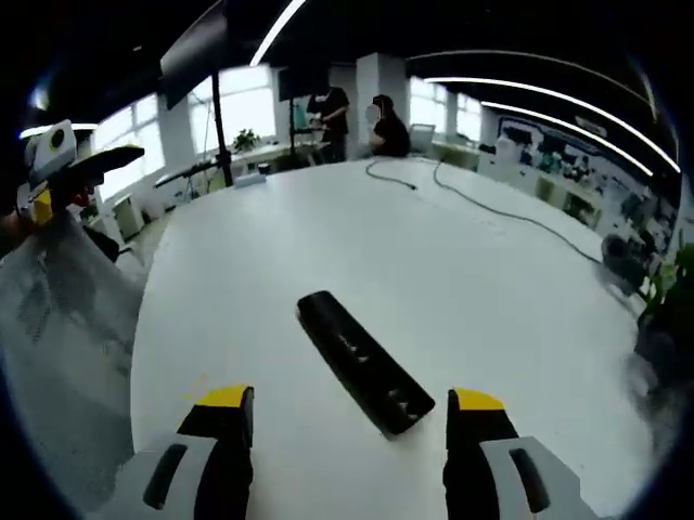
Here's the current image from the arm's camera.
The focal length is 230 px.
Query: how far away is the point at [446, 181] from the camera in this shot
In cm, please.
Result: About 64.1 cm from the camera.
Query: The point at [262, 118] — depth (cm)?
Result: 311.9 cm, roughly.
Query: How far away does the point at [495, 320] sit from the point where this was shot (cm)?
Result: 19.8 cm, roughly.
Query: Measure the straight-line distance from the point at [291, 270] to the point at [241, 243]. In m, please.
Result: They're about 0.131 m apart.
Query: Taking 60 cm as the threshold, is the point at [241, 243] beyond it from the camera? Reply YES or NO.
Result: NO.
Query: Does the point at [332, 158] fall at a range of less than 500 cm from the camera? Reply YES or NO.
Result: YES.
